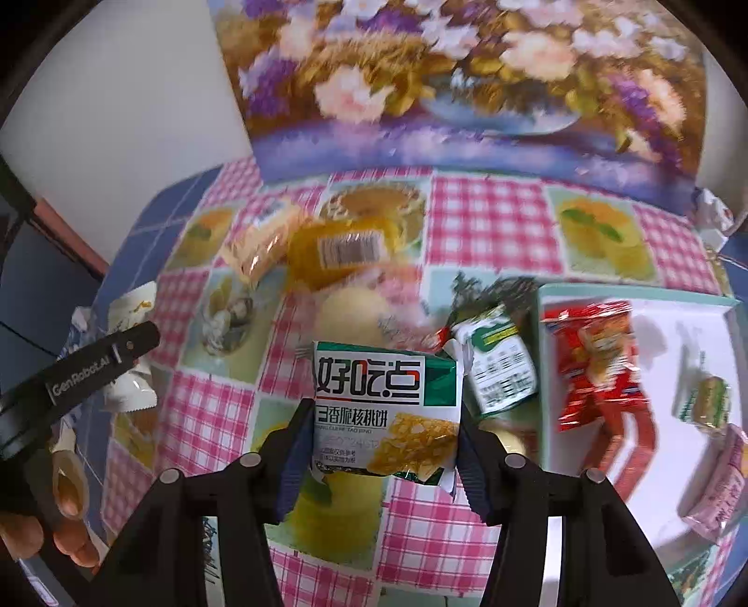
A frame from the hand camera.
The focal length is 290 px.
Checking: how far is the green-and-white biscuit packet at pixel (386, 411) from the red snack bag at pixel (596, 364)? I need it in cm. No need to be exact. 13 centimeters
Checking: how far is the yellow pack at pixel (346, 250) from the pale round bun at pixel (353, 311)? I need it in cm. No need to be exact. 5 centimeters
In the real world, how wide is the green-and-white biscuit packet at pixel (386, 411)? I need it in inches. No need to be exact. 2 inches
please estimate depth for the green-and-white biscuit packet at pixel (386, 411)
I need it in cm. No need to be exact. 10 centimeters
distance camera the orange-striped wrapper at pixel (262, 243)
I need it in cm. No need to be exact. 24 centimeters
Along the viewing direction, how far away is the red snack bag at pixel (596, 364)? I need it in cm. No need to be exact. 13 centimeters
